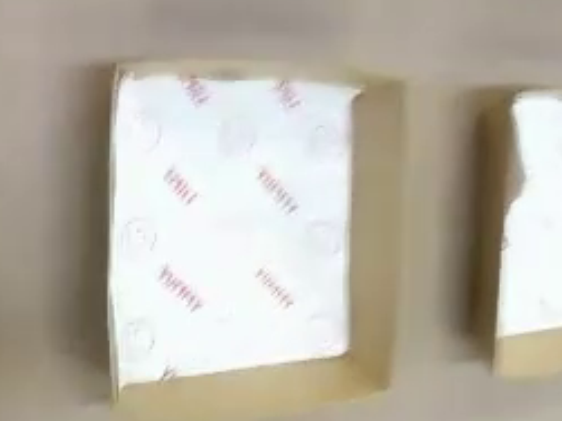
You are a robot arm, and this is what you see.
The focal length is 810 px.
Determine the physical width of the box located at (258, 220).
12.8 centimeters
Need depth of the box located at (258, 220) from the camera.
35.0 centimeters
